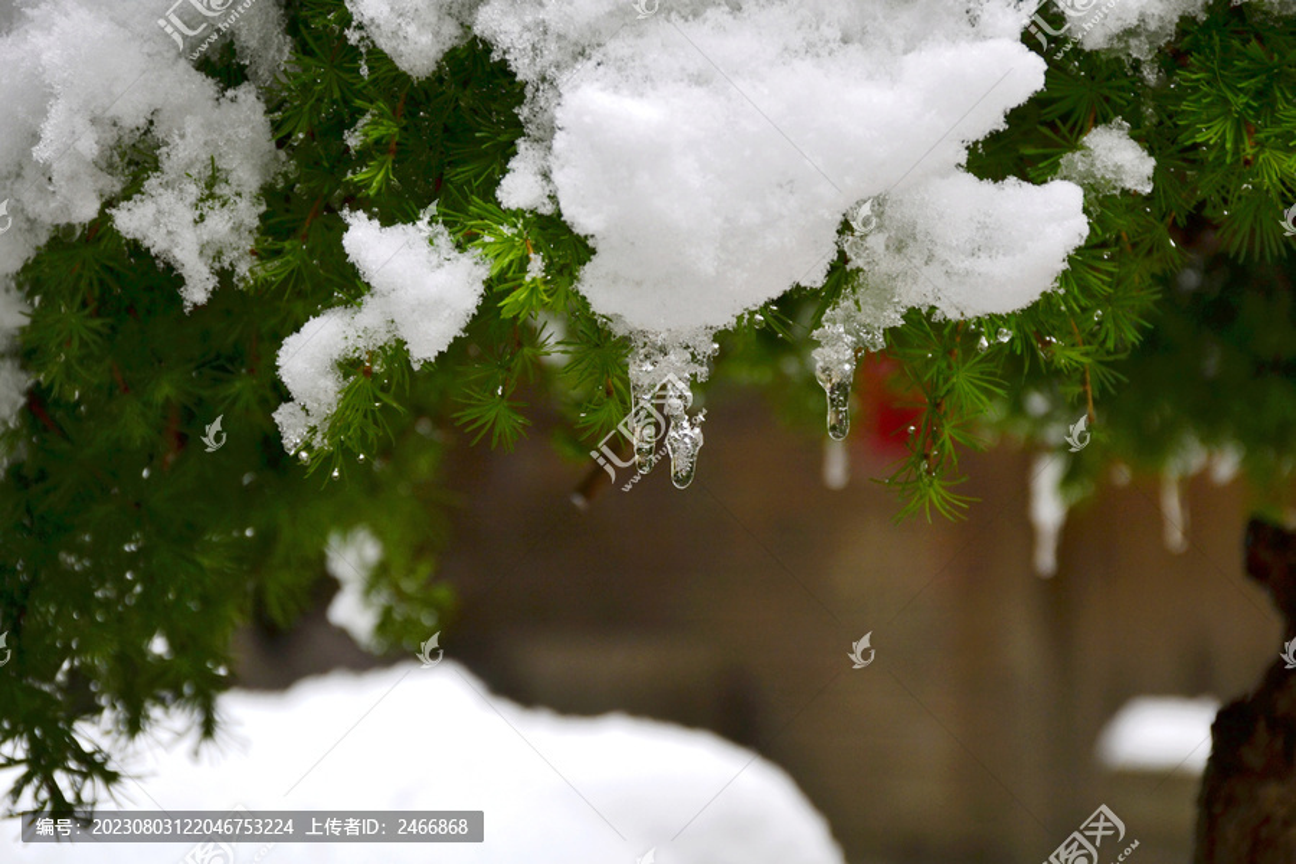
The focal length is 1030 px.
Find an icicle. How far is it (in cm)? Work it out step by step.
Pixel: (668, 401)
Edge pixels: (673, 334), (676, 486)
Span in the image = √((676 - 673)² + (486 - 334)²) = 152 px
Actual span ≈ 5.5 cm
Distance = focal length × actual span / span in the image = 1030 × 5.5 / 152 = 37.3 cm
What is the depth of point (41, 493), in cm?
53.6
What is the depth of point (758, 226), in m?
0.318
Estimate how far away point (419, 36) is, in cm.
35.2
